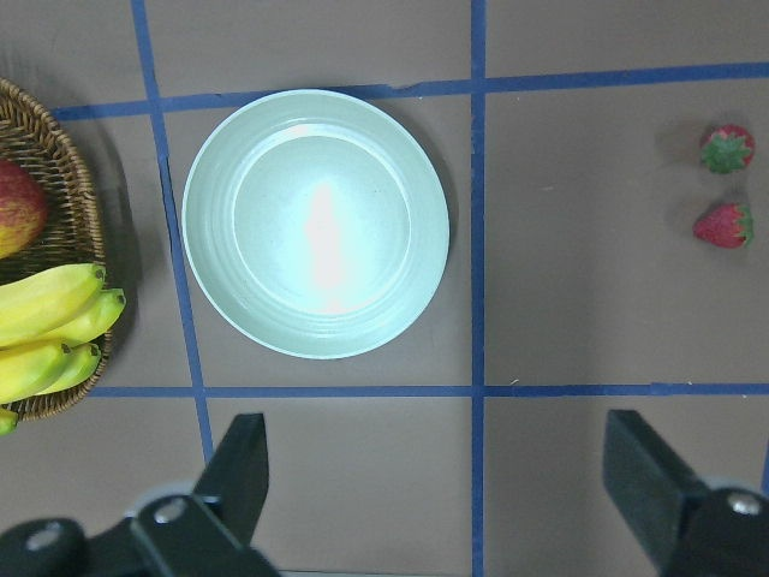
Question: Please say which is farther from the gripper's fingertips: the basket at pixel (33, 138) or the strawberry at pixel (725, 227).
Answer: the basket

Question: Given that the basket at pixel (33, 138) won't move, must the plate at pixel (316, 215) go left or right to reach it?
Answer: left

